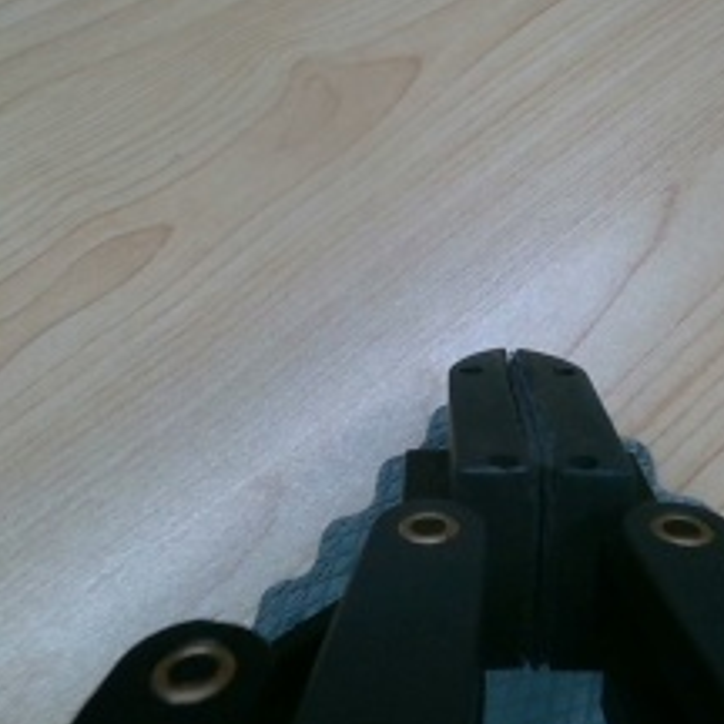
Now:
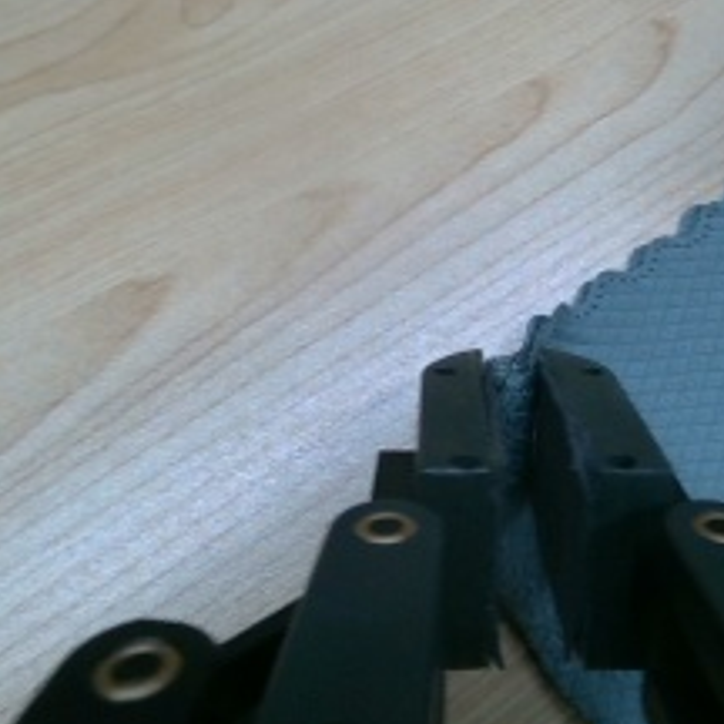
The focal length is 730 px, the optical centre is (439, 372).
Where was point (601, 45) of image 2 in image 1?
[351, 411]
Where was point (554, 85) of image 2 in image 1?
[291, 479]
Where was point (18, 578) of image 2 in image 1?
out of view
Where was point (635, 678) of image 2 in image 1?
on the gripper
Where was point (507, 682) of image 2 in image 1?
out of view
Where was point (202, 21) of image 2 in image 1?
out of view
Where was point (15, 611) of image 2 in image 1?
out of view
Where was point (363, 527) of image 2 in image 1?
on the gripper
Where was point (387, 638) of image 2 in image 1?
on the gripper
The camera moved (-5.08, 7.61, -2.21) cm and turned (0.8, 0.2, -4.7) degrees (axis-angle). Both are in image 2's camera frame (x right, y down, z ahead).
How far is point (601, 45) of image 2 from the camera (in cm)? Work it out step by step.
Match in image 1: (351, 411)
Lens distortion: small
Without the rotation = (351, 411) rotated by (-0.8, -0.2, 4.7) degrees = (345, 414)
Parallax in y = 414 - 45 = 369 px
Pixels from centre = 414 - 372 = 42 px
Depth = (focal length · move down - pixels from centre · move ahead) / parallax = (730 · 7.61 - 42 · (-2.21)) / 369 = (5555.3 - (-92.82)) / 369 = 5648.12 / 369 = 15.3 cm
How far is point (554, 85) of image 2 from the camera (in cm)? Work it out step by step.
Match in image 1: (291, 479)
Lens distortion: small
Without the rotation = (291, 479) rotated by (-0.8, -0.2, 4.7) degrees = (279, 477)
Parallax in y = 477 - 85 = 392 px
Pixels from centre = 477 - 372 = 105 px
Depth = (focal length · move down - pixels from centre · move ahead) / parallax = (730 · 7.61 - 105 · (-2.21)) / 392 = (5555.3 - (-232.05)) / 392 = 5787.35 / 392 = 14.8 cm
